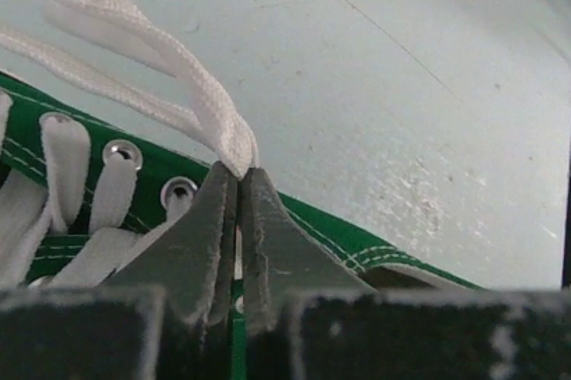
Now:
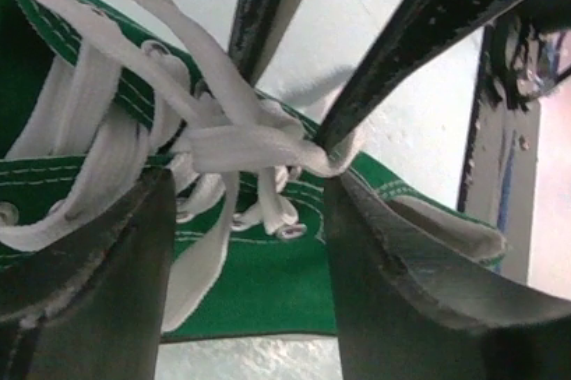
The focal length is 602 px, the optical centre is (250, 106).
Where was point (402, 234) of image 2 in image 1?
on the gripper
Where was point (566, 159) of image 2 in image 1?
out of view
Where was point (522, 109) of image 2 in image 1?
out of view
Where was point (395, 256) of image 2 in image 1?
on the gripper
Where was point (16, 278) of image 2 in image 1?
on the gripper
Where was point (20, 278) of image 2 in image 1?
on the gripper
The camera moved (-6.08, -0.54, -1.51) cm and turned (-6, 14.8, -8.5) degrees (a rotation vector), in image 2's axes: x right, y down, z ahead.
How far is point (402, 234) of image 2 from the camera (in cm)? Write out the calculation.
Same point in image 1: it moves with the camera, so can't triangulate
Depth by eye: about 9.9 cm
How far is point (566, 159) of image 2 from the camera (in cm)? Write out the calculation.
Same point in image 1: out of view, so can't triangulate
Depth by eye: about 60.3 cm
